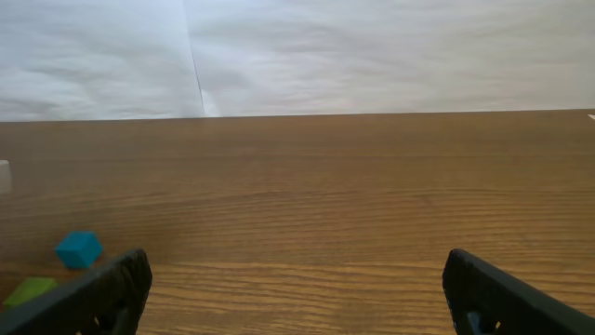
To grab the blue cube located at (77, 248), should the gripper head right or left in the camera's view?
Left
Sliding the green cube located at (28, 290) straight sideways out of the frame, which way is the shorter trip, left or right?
Left
